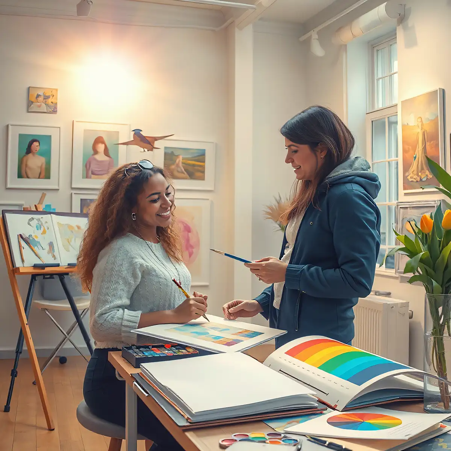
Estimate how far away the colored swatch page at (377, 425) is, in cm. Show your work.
Edge pixels: (284, 431), (450, 414)
Physical span ~ 27.9 cm
Span in the image = sqrt((450 - 284)**2 + (431 - 414)**2) = 167 px
Focal length ~ 500 px
Distance from the camera = focal length * physical span / span in the image = 500 * 27.9 / 167 = 83.5 cm
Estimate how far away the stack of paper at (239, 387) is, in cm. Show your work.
Edge pixels: (141, 365), (317, 406)
Physical span ~ 33.9 cm
Span in the image = sqrt((317 - 141)**2 + (406 - 365)**2) = 181 px
Distance from the camera = focal length * physical span / span in the image = 500 * 33.9 / 181 = 93.6 cm
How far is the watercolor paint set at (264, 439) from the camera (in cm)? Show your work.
Edge pixels: (220, 439), (299, 441)
Physical span ~ 12.4 cm
Span in the image = sqrt((299 - 220)**2 + (441 - 439)**2) = 79 px
Distance from the camera = focal length * physical span / span in the image = 500 * 12.4 / 79 = 78.5 cm
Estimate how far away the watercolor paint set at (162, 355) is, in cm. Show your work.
Edge pixels: (124, 358), (212, 352)
Physical span ~ 22.3 cm
Span in the image = sqrt((212 - 124)**2 + (358 - 352)**2) = 88 px
Distance from the camera = focal length * physical span / span in the image = 500 * 22.3 / 88 = 126.7 cm
